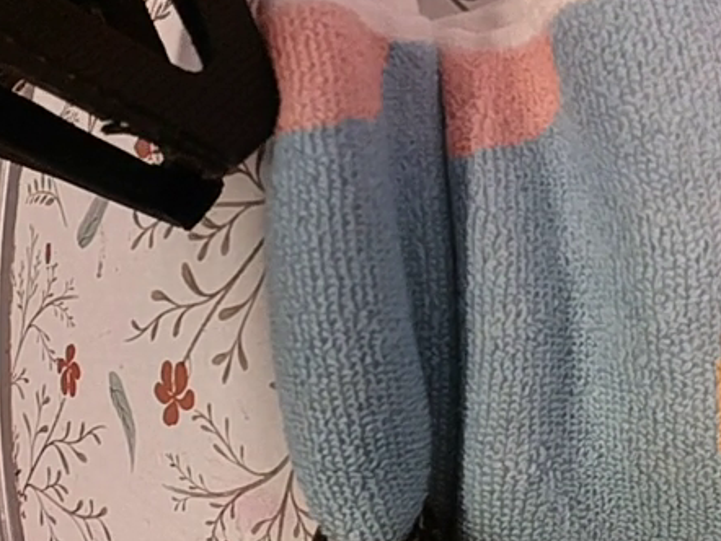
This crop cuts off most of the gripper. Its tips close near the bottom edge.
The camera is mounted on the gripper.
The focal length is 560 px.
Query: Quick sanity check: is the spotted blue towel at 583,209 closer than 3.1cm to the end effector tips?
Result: No.
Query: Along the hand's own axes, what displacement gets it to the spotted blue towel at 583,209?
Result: Right: 3.2cm, then up: 5.7cm, then forward: 1.6cm.
